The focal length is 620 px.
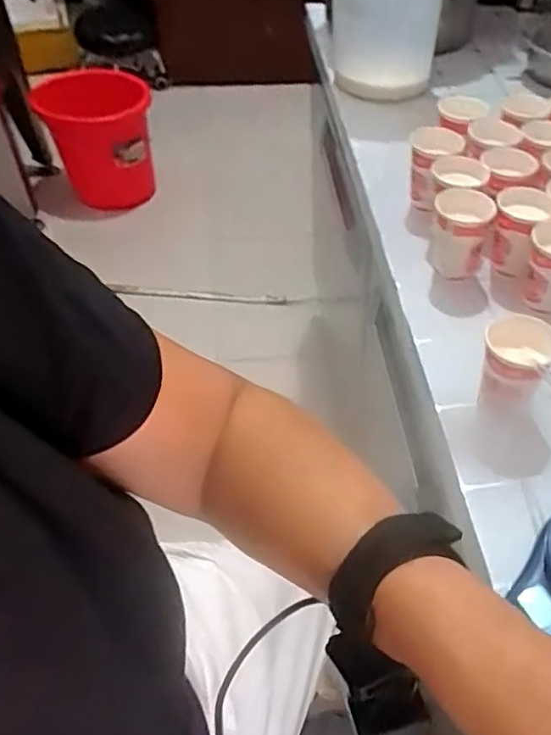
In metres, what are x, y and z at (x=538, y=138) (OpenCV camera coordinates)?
(0.347, -0.293, 0.826)

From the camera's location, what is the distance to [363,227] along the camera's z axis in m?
1.011

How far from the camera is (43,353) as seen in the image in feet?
0.848

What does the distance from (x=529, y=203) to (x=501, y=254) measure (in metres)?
0.062

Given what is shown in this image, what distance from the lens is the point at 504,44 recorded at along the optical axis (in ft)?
4.027

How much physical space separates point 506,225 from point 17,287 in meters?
0.599

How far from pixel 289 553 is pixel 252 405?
0.315 feet

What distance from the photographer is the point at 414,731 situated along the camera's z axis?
246 mm

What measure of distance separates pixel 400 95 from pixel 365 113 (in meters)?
0.094

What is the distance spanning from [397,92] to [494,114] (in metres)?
0.259

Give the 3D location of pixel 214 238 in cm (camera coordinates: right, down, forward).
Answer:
(-19.5, -43.6, 238.8)

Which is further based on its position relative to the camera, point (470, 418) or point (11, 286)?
point (470, 418)

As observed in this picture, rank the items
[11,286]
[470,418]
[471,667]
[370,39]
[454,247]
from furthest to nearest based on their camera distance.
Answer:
[370,39]
[454,247]
[470,418]
[11,286]
[471,667]

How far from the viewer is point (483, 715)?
18.1cm

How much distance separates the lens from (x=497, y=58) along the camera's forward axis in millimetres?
1229

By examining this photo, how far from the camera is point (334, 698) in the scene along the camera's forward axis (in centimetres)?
97.3

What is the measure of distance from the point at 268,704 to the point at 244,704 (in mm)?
23

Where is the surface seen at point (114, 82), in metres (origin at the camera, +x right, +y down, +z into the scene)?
(-0.518, -0.946, 2.448)

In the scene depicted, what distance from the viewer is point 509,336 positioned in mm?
568

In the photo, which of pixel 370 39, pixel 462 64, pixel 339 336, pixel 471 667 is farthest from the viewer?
pixel 339 336

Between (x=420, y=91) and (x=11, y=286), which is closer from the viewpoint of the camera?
(x=11, y=286)

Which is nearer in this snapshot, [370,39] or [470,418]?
[470,418]

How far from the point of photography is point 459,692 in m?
0.191
